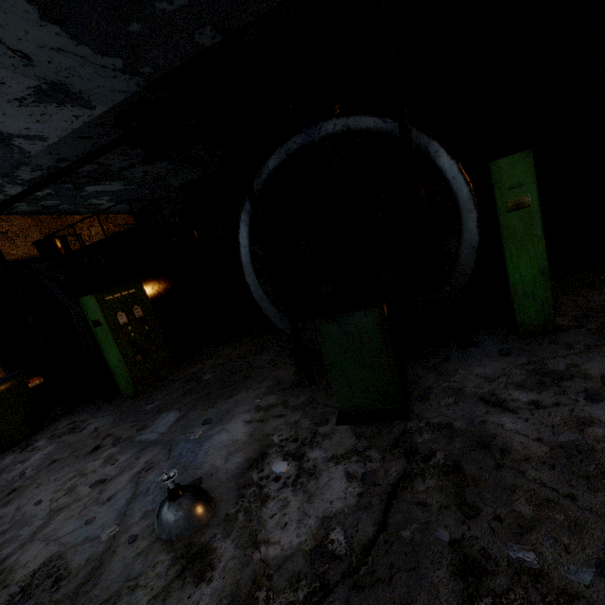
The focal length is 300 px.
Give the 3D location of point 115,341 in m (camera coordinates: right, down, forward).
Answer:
(-4.04, 0.85, 6.54)

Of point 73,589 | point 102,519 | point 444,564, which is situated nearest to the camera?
point 444,564

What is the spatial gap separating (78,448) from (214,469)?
3271 mm

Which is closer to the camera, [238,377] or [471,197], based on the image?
[471,197]

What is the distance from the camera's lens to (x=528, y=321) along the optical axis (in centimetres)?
420

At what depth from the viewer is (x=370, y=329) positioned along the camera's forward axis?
10.7ft

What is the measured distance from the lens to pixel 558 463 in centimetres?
237

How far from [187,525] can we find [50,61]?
8354 millimetres

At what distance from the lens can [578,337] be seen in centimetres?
390

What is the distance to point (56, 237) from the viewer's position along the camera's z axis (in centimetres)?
786

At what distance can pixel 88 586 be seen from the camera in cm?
257

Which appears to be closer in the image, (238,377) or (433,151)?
(433,151)

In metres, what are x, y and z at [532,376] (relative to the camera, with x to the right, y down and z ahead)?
(2.62, 0.84, 3.44)

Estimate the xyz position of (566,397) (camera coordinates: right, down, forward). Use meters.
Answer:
(2.61, 0.94, 2.99)

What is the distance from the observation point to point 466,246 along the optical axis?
4141 mm

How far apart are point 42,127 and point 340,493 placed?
35.1 ft

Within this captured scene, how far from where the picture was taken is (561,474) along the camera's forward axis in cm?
228

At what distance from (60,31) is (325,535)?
8488mm

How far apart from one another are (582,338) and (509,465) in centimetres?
248

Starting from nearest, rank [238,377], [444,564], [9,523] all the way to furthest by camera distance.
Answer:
[444,564], [9,523], [238,377]

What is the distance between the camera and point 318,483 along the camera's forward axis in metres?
2.89

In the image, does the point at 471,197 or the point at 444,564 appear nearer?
the point at 444,564

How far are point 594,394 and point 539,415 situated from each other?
1.83ft
